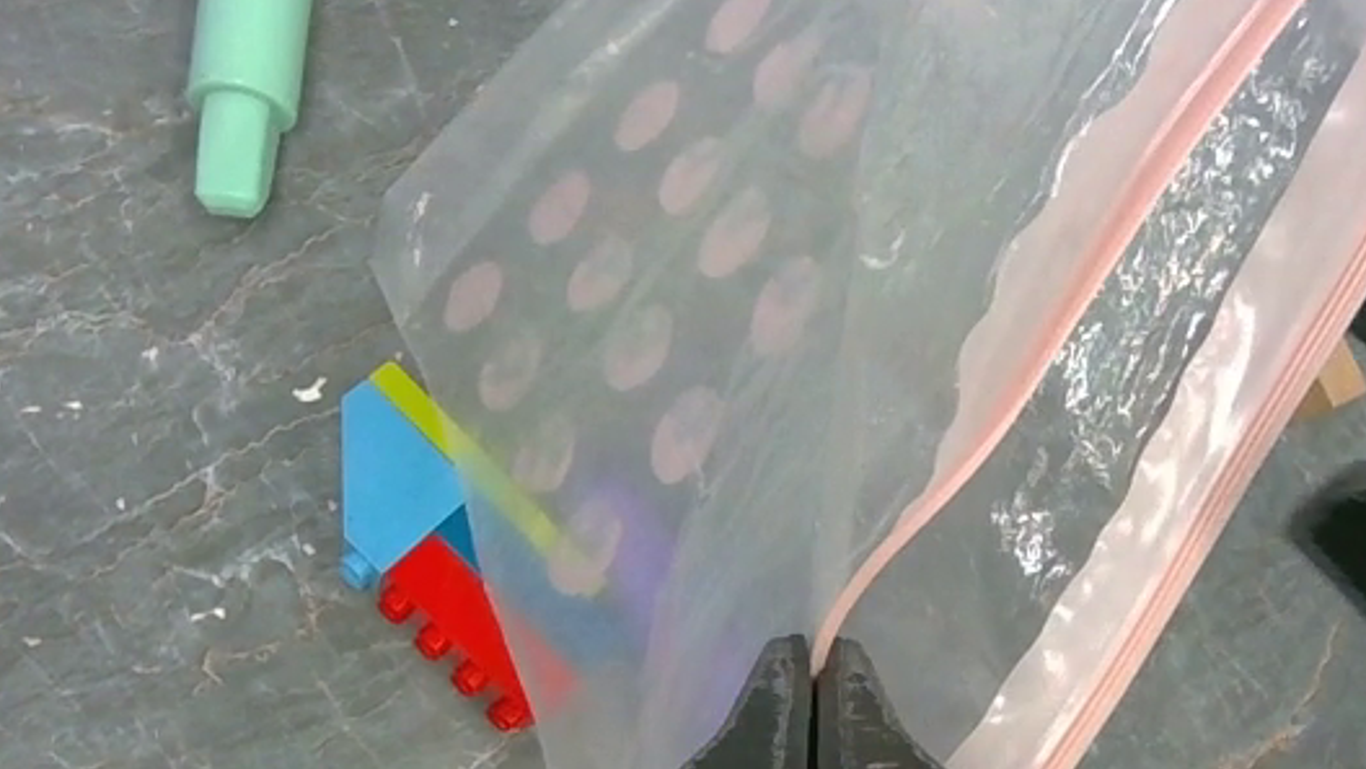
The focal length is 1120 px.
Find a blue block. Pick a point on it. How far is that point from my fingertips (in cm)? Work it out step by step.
Where the fingertips would meet: pixel (818, 669), depth ≈ 14.9 cm
Blue block: pixel (399, 480), depth ≈ 33.6 cm
Forward = object depth − fingertip depth = 33.6 − 14.9 = 18.7 cm
Right of the fingertips ≈ -12.9 cm
Down from the fingertips ≈ -3.3 cm
Distance = √(forward² + right² + down²) = √(18.7² + (-12.9)² + (-3.3)²) = 23.0 cm
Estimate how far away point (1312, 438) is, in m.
0.555
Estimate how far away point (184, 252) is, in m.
0.354
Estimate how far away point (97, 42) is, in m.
0.357
